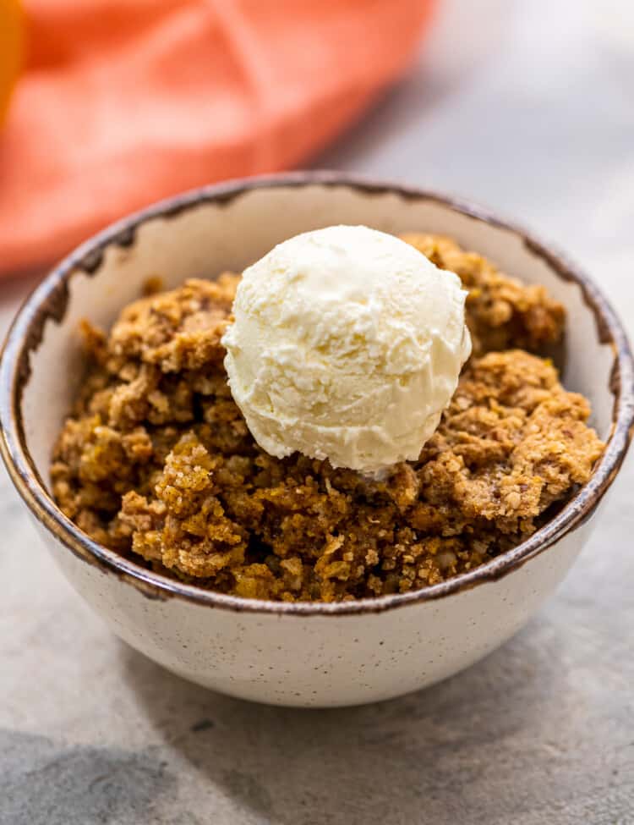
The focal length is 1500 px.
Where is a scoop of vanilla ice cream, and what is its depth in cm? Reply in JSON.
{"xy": [346, 348], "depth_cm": 29.1}
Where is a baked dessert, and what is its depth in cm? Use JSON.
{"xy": [300, 505], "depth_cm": 29.8}
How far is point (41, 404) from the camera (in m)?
0.33
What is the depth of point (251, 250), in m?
0.37
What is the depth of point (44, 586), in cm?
36.4
